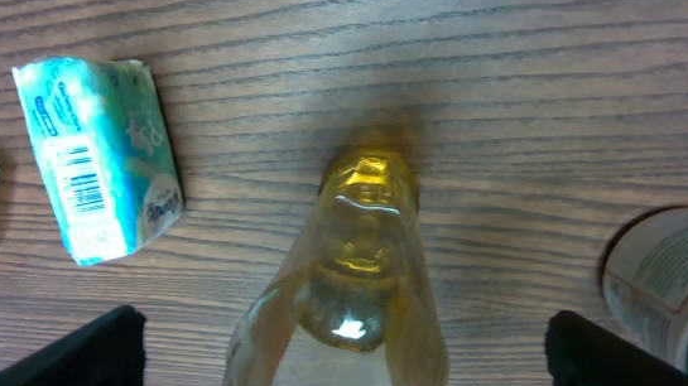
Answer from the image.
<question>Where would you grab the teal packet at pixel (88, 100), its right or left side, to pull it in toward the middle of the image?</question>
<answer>Right.</answer>
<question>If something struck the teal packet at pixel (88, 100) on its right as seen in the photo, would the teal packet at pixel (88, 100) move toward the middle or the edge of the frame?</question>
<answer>The edge.</answer>
